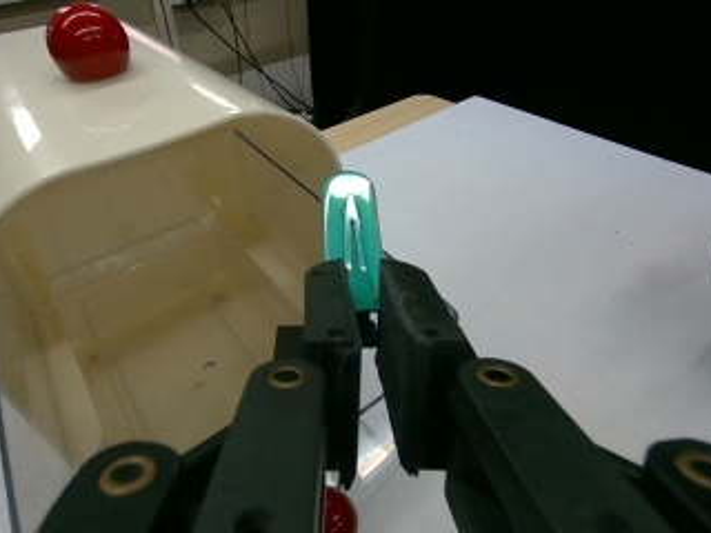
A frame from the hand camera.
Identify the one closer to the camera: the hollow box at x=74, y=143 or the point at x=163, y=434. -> That's the hollow box at x=74, y=143.
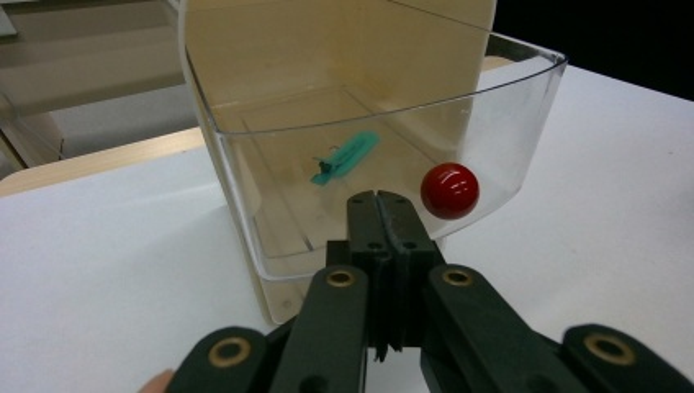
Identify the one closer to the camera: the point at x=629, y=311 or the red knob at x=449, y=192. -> That's the red knob at x=449, y=192.
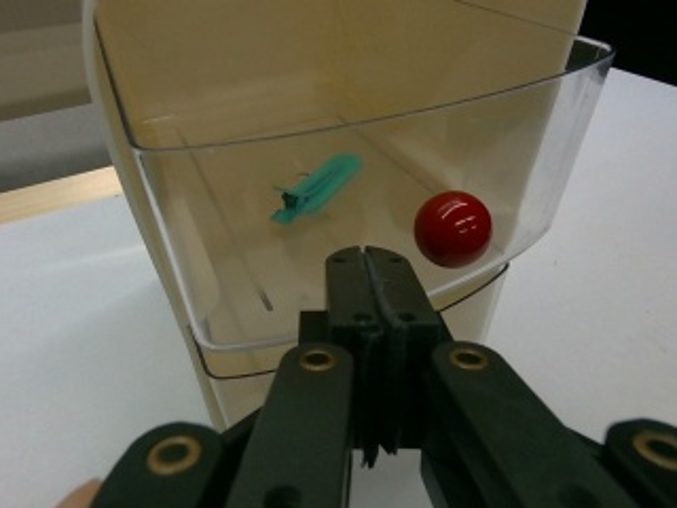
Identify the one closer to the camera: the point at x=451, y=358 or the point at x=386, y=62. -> That's the point at x=451, y=358.
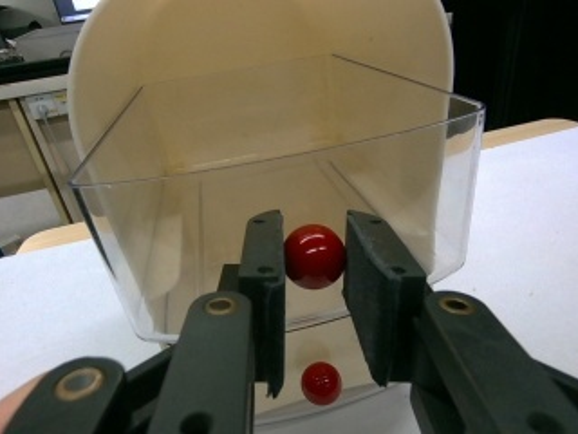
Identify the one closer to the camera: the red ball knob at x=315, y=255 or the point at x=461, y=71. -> That's the red ball knob at x=315, y=255.
